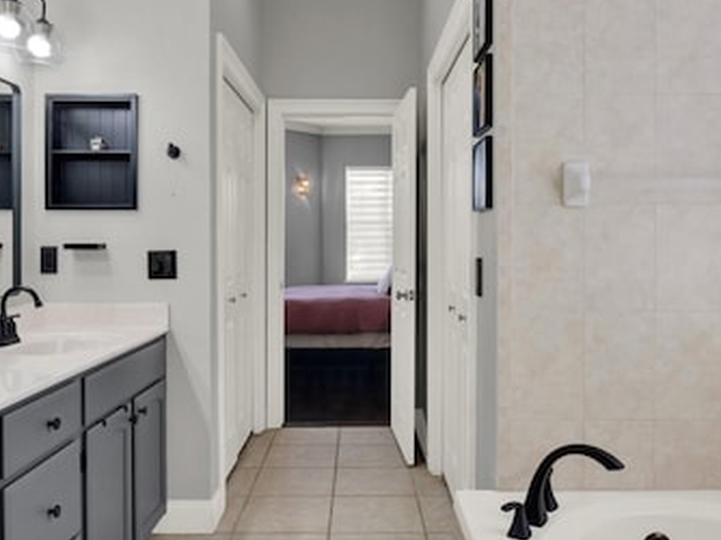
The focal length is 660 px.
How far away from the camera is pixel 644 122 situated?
6.05 feet

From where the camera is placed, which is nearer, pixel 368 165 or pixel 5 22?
pixel 5 22

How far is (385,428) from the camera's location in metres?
4.09

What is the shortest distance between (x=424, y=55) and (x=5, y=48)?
2143mm

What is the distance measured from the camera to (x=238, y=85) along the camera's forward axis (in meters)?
3.22

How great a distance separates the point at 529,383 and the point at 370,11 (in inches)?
112

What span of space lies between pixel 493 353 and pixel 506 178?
20.6 inches

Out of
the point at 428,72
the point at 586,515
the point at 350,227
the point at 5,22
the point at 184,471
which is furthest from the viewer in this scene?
the point at 350,227

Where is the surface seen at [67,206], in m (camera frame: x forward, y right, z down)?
(2.68, -1.20, -0.26)

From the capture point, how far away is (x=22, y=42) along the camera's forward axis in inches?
96.0

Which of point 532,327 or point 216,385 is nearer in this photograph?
point 532,327

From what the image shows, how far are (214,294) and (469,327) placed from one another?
1.08 m

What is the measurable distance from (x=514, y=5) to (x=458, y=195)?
0.95 m

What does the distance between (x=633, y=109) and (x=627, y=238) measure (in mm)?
367

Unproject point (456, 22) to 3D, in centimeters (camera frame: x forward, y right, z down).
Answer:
(242, 36, -93)

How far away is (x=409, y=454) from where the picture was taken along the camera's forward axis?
3.45 m

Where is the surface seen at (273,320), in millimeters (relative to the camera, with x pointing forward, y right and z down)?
(3987, -530, 302)

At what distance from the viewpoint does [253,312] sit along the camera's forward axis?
3864 mm

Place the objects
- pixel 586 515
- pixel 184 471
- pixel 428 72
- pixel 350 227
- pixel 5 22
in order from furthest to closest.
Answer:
pixel 350 227
pixel 428 72
pixel 184 471
pixel 5 22
pixel 586 515

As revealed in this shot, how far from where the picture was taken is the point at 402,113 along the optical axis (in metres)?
3.66

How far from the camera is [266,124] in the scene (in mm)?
3912

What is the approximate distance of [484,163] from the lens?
6.69ft
